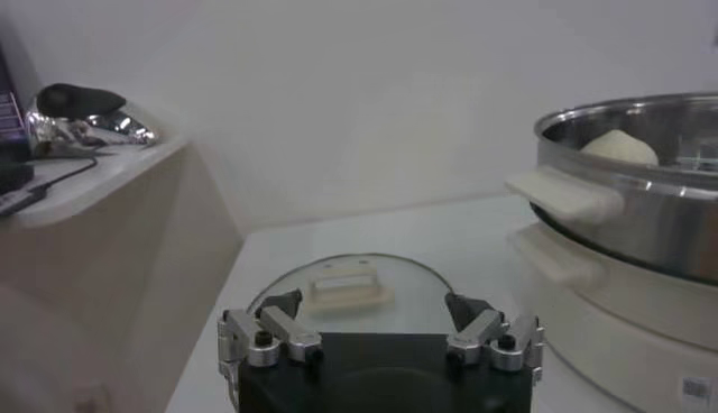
From the lens, the spot at pixel 191,20 is about 59.2 centimetres away.
From the lens, the steamer at 641,213 is about 25.0 centimetres away.
From the lens, the spot at pixel 536,31 is about 62.1 centimetres away.
